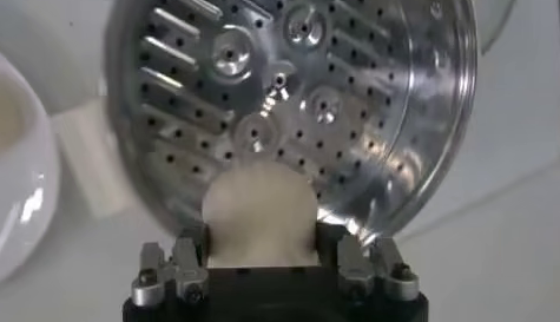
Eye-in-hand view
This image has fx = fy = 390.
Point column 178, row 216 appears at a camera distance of 0.276 meters.
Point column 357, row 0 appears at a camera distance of 0.361 meters.
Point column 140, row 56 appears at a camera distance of 0.296 meters.
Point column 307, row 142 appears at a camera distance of 0.369 meters.
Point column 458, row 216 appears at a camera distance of 0.678 meters.
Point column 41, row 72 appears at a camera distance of 0.401 meters.
